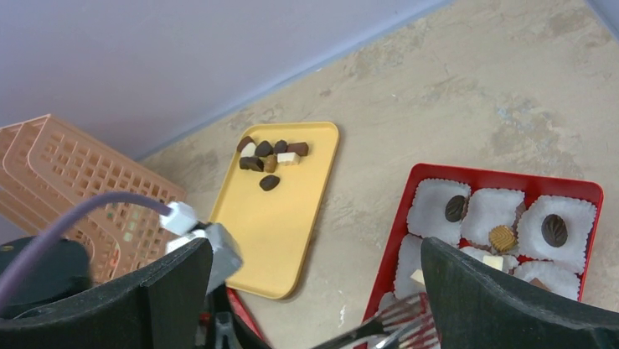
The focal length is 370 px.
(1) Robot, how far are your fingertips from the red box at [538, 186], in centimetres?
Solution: 36.6 centimetres
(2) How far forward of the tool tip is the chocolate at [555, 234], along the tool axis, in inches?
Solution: 5.6 inches
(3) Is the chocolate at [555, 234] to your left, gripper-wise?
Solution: Nope
